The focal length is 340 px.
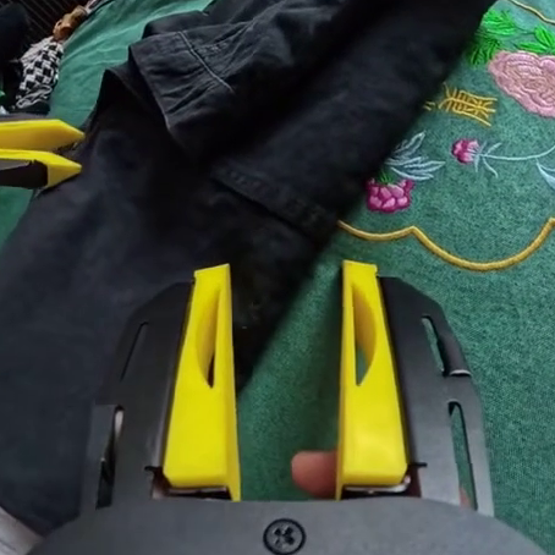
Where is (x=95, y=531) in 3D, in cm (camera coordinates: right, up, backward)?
(-3.2, -4.3, -4.5)

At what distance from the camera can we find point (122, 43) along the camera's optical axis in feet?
1.535

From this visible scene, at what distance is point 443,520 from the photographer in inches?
1.76

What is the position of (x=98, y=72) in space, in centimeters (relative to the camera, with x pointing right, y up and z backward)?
(-29.7, 33.2, -46.4)

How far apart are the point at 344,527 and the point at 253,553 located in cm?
1.5

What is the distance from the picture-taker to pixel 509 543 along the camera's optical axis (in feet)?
0.128

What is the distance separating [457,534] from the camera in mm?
42

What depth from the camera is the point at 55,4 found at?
2.498ft

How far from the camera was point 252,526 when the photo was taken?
47mm

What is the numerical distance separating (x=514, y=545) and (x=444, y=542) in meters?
0.013

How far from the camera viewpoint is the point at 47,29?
0.784 m

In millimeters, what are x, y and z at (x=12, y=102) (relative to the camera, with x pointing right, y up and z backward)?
(-501, 324, -487)

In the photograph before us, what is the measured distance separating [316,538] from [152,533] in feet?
0.087

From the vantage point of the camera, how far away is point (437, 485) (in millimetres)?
56

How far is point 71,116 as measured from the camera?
0.439 meters
